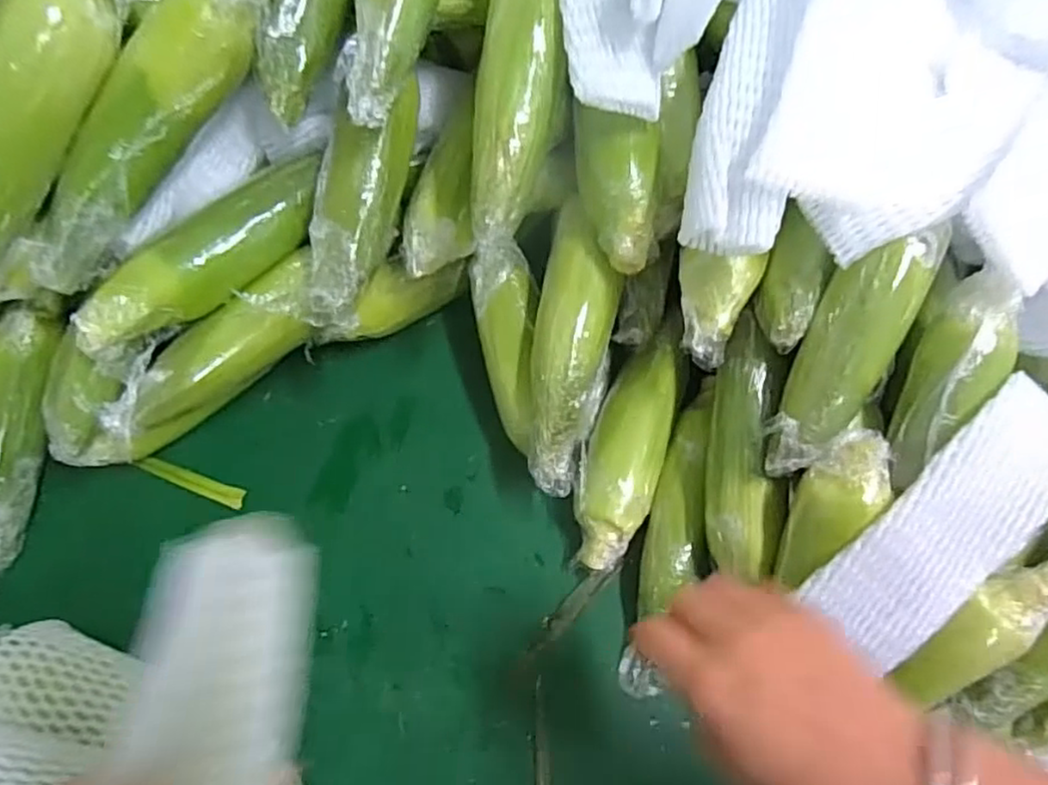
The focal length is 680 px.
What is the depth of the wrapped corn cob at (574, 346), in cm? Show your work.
Endpoints: (584, 213), (537, 487)
Physical size ≈ 21.3 cm
Size in pixels = √((584 - 537)² + (487 - 213)²) = 278 px
Depth = focal length · physical size / size in pixels = 680 · 21.3 / 278 = 52.1 cm
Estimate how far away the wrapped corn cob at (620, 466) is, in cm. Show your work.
Endpoints: (662, 333), (591, 572)
Physical size ≈ 20.0 cm
Size in pixels = √((662 - 591)² + (572 - 333)²) = 249 px
Depth = focal length · physical size / size in pixels = 680 · 20.0 / 249 = 54.6 cm
